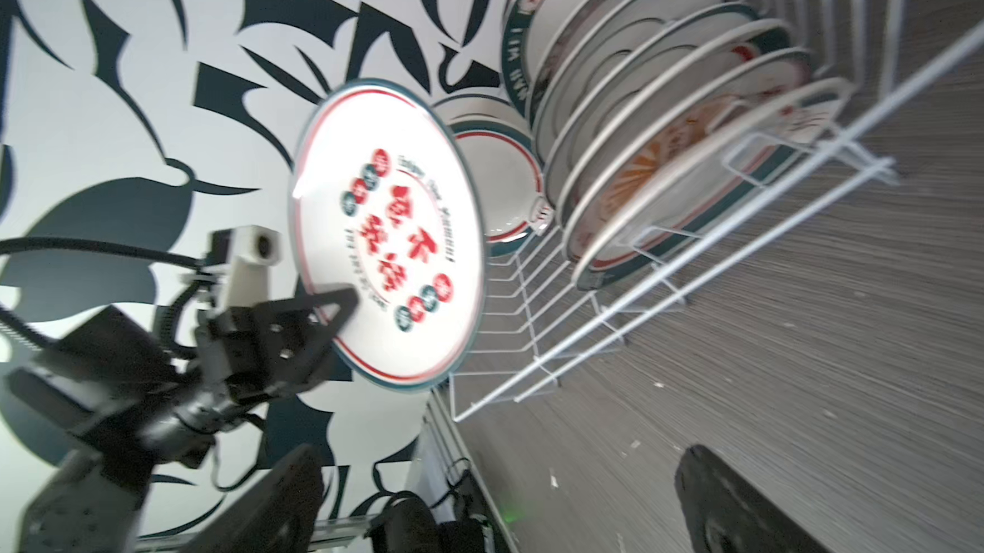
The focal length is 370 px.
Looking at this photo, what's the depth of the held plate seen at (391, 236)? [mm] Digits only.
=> 266
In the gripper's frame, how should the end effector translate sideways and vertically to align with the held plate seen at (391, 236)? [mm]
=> left: 85, down: 23
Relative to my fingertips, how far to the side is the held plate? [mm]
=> left: 85
